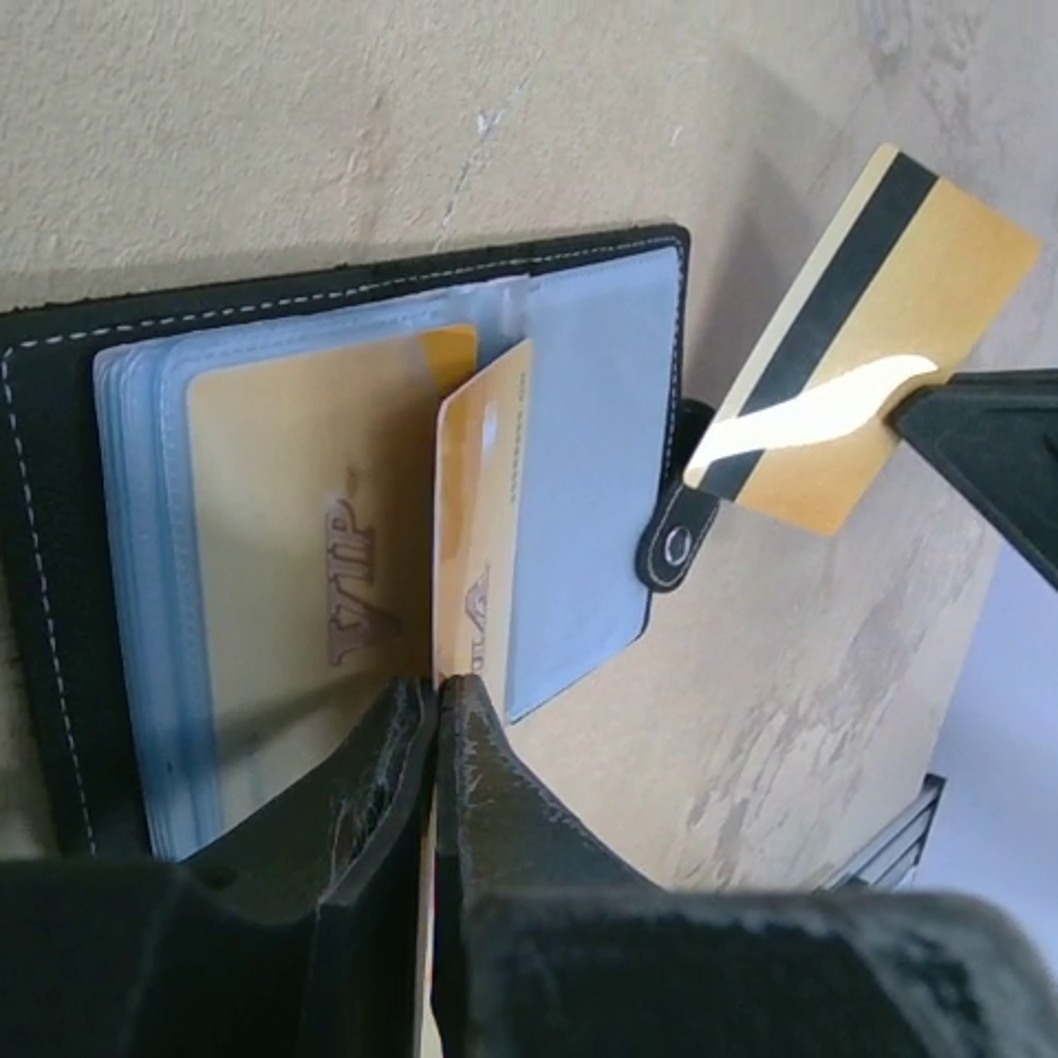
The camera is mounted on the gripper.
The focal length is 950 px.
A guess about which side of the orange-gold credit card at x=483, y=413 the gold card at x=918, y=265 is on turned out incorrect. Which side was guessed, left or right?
left
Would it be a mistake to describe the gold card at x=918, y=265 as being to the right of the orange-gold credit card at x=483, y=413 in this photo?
no
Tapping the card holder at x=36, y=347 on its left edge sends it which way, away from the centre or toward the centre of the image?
toward the centre
